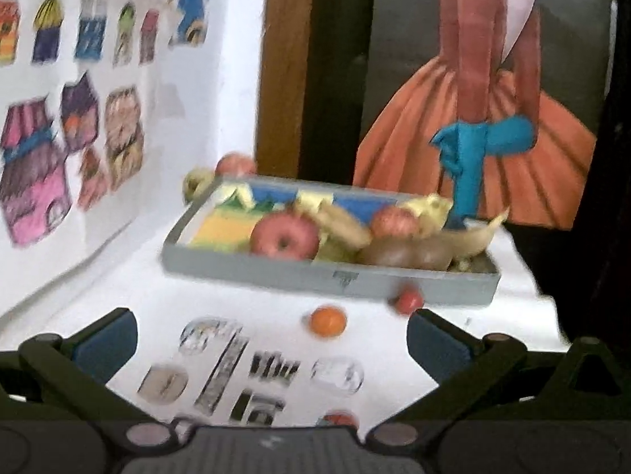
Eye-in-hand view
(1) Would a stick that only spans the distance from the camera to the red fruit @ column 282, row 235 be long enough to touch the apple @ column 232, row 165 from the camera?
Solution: no
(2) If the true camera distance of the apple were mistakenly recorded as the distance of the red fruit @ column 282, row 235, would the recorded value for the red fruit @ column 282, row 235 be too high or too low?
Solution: too high
